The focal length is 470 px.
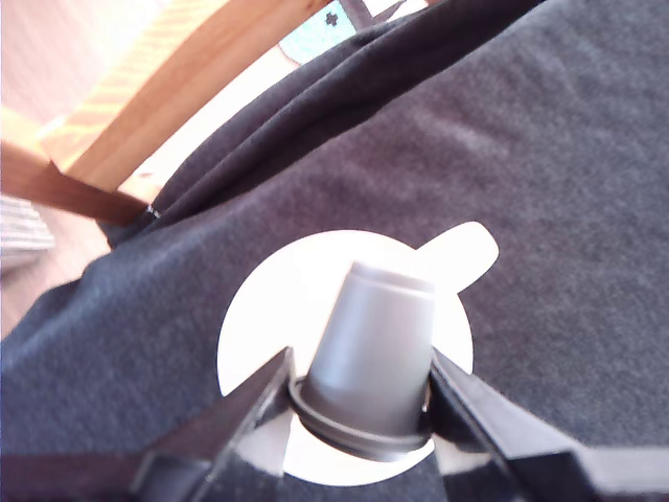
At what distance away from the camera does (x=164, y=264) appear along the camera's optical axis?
21.7 cm

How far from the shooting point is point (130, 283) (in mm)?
217

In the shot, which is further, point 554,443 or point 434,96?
point 434,96

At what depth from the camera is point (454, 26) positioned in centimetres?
23.7

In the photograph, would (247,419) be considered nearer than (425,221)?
Yes

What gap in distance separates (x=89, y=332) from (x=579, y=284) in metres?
0.231

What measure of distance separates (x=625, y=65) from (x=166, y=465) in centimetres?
25.7

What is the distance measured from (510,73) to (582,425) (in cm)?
17.4

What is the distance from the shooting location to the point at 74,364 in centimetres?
21.5

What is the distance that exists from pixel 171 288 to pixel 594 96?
0.715ft

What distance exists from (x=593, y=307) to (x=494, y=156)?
0.290 feet

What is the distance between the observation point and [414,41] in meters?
0.237

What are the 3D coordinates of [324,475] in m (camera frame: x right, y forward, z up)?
(-0.004, 0.147, -0.070)

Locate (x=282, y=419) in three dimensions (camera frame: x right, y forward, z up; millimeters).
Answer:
(-13, 113, -41)

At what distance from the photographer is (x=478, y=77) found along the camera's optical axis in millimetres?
224

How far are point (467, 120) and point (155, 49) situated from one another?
0.147 meters

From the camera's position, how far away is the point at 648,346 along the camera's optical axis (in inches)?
9.22

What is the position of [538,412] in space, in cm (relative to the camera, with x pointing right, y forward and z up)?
(9.8, 23.3, -8.0)

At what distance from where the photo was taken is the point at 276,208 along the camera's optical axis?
218 mm

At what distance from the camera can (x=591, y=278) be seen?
23.1 cm

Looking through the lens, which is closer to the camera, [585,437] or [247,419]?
[247,419]
